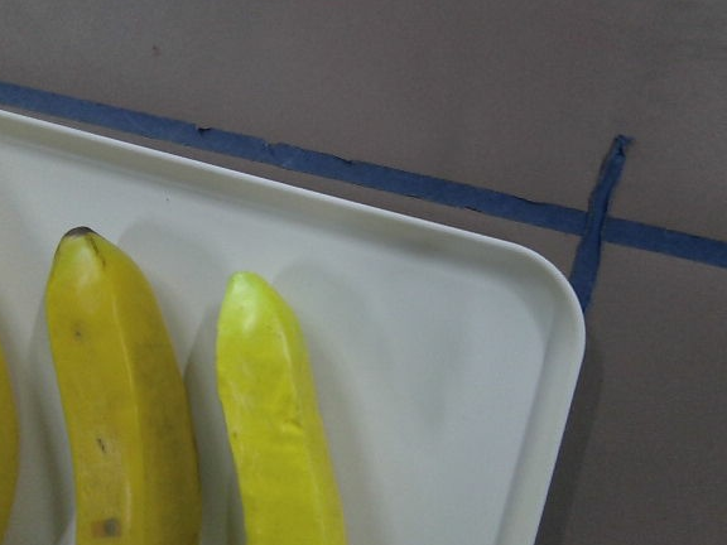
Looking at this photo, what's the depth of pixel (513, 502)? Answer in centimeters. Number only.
21

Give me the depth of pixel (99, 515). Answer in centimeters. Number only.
19

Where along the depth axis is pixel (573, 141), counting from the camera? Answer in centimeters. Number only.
23

